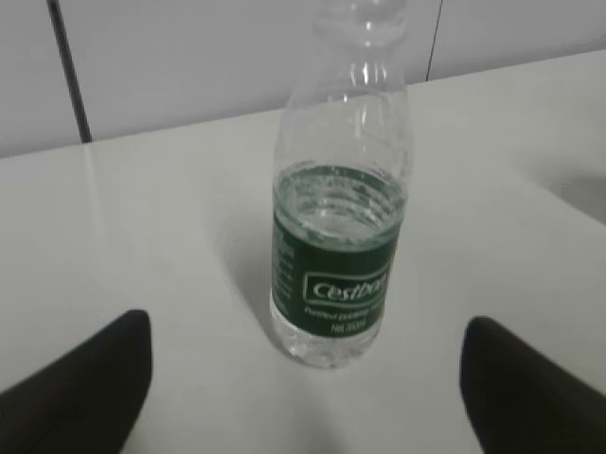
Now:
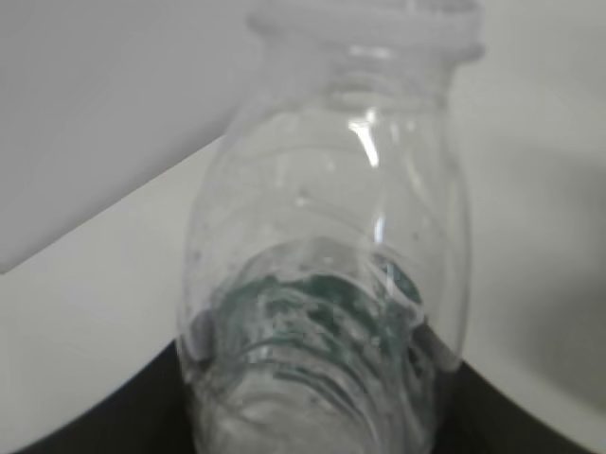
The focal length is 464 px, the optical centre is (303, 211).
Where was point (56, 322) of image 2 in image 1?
[140, 179]
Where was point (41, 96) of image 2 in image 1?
[191, 16]
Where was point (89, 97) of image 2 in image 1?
[223, 33]
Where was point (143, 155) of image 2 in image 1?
[241, 97]
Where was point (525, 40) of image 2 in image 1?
[587, 115]
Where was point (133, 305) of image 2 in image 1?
[202, 185]
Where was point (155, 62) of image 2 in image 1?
[279, 27]
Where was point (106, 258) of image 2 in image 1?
[190, 154]
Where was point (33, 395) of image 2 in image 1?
[109, 214]
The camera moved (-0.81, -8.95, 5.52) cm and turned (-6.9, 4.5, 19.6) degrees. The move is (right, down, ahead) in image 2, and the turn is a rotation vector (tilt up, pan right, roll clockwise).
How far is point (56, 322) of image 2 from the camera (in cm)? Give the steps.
Same point in image 1: (140, 179)
Lens distortion: small
Without the rotation = (140, 179) rotated by (6.9, -4.5, -19.6) degrees = (86, 187)
Shift in y = 187 - 322 = -135 px
Pixels from centre = 187 - 211 = -24 px
Depth = (focal length * move down - pixels from centre * move ahead) / shift = (464 * (-8.95) - (-24) * 5.52) / (-135) = (-4152.8 - (-132.48)) / (-135) = -4020.32 / (-135) = 29.8 cm
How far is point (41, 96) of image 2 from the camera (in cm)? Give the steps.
Same point in image 1: (191, 16)
Lens distortion: small
Without the rotation = (191, 16) rotated by (6.9, -4.5, -19.6) degrees = (70, 2)
Shift in y = 2 - 96 = -94 px
Pixels from centre = 2 - 211 = -209 px
Depth = (focal length * move down - pixels from centre * move ahead) / shift = (464 * (-8.95) - (-209) * 5.52) / (-94) = (-4152.8 - (-1153.68)) / (-94) = -2999.12 / (-94) = 31.9 cm
